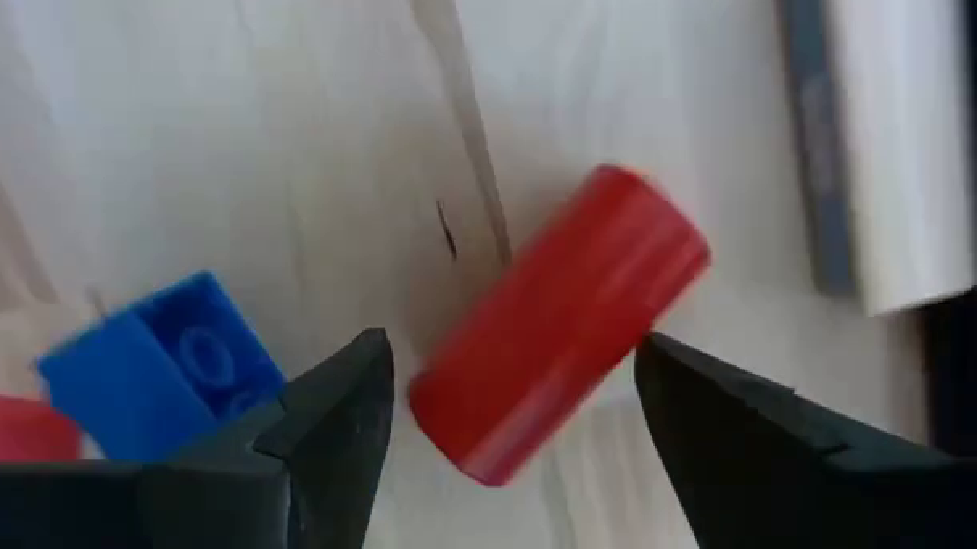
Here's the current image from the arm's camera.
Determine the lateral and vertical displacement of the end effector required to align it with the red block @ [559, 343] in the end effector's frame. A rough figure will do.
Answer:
Right: 1 cm, then up: 1 cm.
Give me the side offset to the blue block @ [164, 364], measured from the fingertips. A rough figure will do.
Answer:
Left: 6 cm.
